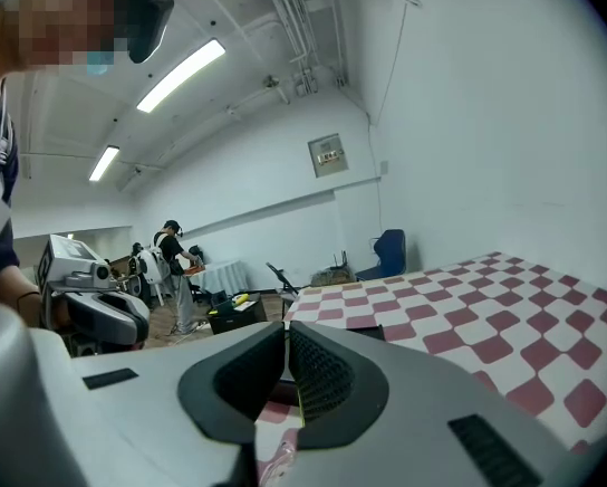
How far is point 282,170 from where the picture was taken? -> ~7.9 feet
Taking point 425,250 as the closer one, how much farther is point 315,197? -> ~3.3 feet
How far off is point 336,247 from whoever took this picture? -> ~8.3 feet
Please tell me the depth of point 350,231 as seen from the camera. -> ~7.9 feet
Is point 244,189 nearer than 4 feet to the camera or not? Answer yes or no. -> No
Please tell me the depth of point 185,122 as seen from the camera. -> ~6.9 feet
